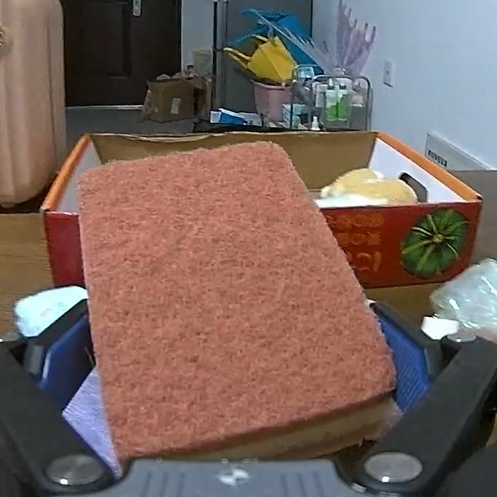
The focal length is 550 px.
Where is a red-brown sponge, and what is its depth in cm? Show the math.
Location: (237, 335)
Opposite edges: (91, 325), (359, 287)
Size in the image = sqrt((359 - 91)^2 + (325 - 287)^2) = 271 px
True size: about 6.5 cm
Depth = focal length * true size / size in the image = 550 * 6.5 / 271 = 13.2 cm
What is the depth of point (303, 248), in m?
0.140
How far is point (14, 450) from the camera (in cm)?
6.5
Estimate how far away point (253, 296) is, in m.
0.129
